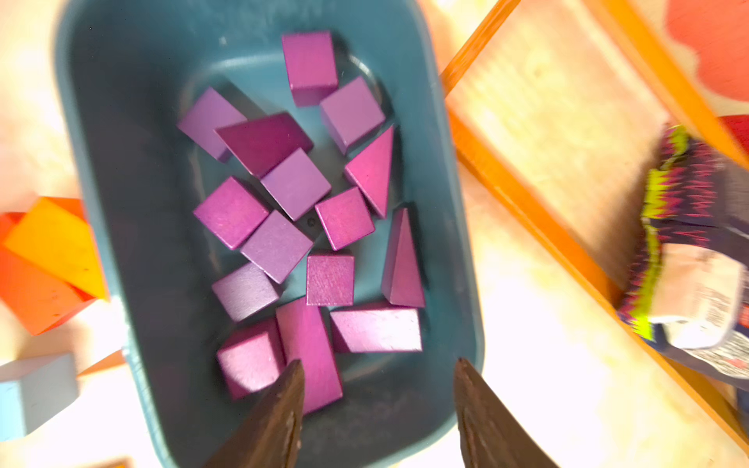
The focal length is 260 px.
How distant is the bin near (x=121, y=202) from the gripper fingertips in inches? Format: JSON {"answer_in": 5.1}
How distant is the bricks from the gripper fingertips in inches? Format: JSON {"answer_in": 3.7}
